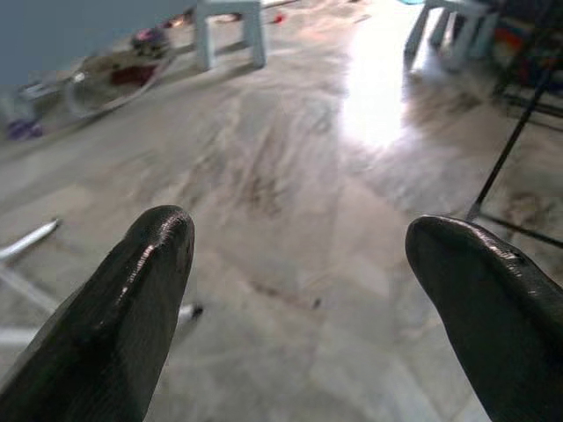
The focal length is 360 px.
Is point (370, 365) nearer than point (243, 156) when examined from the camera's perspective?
Yes

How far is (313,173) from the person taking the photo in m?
1.157

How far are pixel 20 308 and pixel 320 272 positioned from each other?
704 mm

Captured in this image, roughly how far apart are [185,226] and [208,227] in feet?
2.982

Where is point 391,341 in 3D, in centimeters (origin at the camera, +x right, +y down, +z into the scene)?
(24.2, 29.6, 81.3)

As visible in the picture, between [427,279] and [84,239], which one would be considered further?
[84,239]

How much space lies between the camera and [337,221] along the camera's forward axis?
1024 millimetres

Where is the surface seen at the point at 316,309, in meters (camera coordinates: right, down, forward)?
(0.074, 0.232, 0.851)

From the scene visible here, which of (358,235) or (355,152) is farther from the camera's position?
(355,152)

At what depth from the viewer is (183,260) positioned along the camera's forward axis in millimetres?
93

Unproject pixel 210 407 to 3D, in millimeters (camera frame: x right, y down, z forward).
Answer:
(-153, 401, 727)

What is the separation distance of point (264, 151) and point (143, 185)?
404 millimetres

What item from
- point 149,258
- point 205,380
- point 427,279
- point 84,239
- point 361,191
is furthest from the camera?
point 361,191

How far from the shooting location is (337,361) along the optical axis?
2.570 feet

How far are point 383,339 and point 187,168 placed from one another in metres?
0.764

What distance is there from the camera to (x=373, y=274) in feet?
3.002

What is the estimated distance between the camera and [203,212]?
1.017 m

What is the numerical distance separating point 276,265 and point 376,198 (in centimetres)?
39.7

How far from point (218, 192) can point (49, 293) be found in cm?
49.6

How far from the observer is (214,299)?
2.797 ft

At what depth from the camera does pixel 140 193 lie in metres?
1.055

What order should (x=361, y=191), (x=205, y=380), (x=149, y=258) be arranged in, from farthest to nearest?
(x=361, y=191) > (x=205, y=380) > (x=149, y=258)

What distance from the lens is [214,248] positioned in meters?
0.940
